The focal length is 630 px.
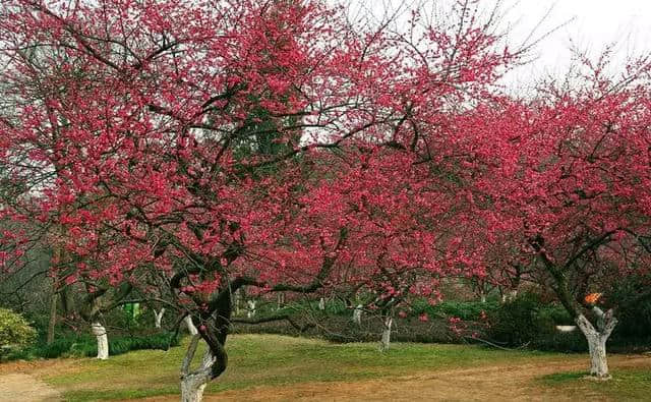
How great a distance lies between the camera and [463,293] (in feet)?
86.5

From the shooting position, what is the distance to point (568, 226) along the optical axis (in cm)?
1108

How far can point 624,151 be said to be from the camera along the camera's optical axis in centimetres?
1070

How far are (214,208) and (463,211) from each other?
3.93 meters

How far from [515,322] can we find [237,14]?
13.1 metres

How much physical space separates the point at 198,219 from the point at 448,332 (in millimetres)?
14820

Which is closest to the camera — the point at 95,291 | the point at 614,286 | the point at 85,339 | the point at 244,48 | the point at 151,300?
the point at 151,300

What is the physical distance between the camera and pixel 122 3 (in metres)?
6.95

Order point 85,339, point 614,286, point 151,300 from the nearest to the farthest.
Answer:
point 151,300 < point 614,286 < point 85,339

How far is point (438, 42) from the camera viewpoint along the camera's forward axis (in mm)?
8148

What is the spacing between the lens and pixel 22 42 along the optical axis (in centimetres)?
713

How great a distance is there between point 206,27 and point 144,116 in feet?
4.18

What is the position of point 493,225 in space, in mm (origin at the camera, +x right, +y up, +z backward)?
(2371, -344, -8883)

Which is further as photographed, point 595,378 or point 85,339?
point 85,339

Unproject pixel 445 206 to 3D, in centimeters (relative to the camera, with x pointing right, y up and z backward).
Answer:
(168, -7, -885)

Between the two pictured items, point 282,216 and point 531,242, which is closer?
point 282,216

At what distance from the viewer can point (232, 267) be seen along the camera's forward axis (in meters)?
9.12

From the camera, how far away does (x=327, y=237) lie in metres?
7.83

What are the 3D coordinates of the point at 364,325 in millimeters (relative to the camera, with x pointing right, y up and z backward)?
(1442, -4568, -23219)

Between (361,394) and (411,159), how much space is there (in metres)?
5.10

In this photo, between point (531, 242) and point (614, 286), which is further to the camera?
point (614, 286)

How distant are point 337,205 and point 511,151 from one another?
243 centimetres

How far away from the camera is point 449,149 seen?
8328mm
